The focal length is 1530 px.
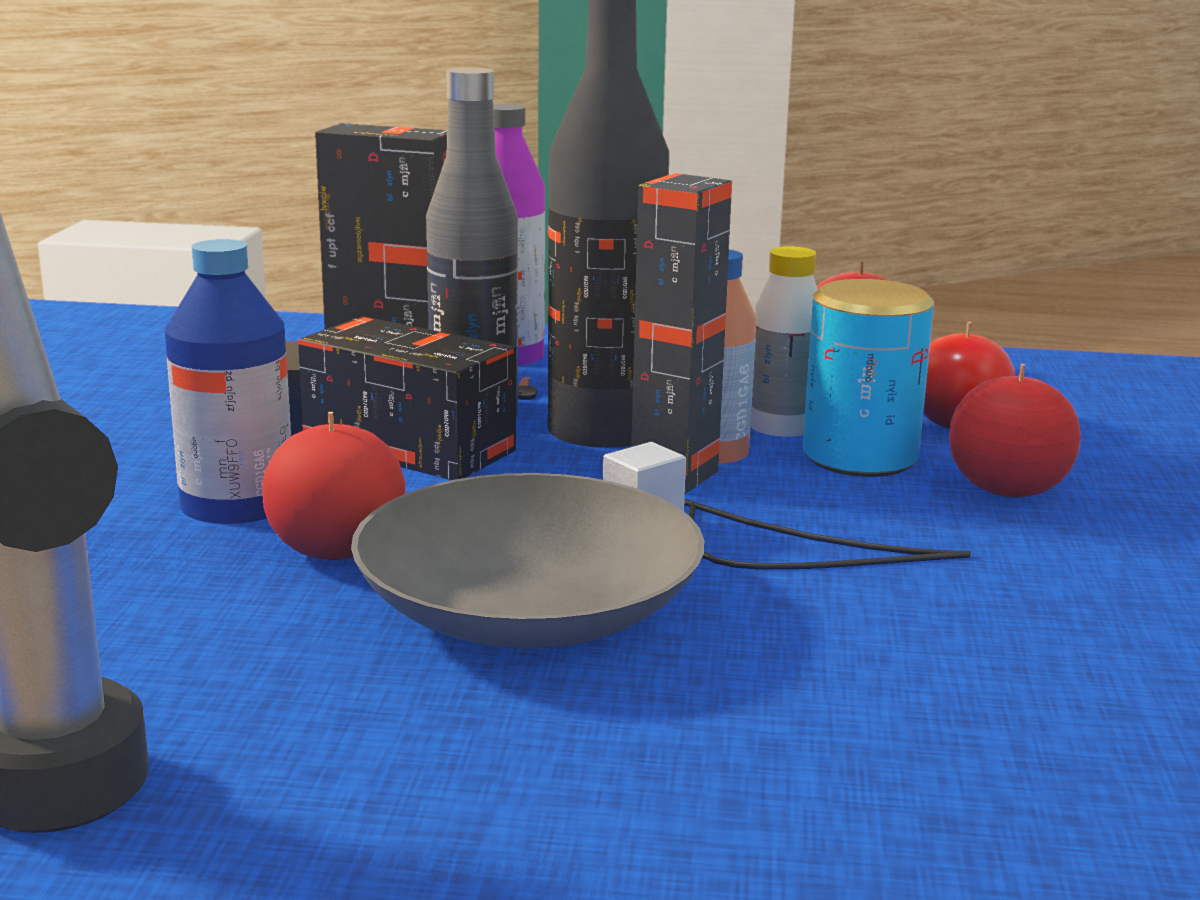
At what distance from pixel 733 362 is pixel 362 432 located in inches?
9.91

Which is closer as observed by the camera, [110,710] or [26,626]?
[26,626]

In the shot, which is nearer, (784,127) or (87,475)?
(87,475)

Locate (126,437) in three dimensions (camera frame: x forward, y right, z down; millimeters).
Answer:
(998, -309, -8)

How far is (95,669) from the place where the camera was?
1.973 feet

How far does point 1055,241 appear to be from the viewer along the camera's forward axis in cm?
437.7

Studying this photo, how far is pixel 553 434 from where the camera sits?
1015 mm

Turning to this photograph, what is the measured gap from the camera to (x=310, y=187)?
3.331 meters

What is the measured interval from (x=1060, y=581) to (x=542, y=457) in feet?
1.086

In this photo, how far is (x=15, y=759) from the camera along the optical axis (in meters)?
0.580

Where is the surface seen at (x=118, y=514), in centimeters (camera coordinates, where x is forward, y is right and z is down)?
(88.1, -27.7, 3.7)

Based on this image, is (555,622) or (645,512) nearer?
(555,622)

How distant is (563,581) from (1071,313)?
3442 mm

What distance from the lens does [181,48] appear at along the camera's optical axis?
3.114 metres

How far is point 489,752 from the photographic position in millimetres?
652

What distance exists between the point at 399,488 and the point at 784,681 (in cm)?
23.6

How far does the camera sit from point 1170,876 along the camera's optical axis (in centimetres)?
58.0
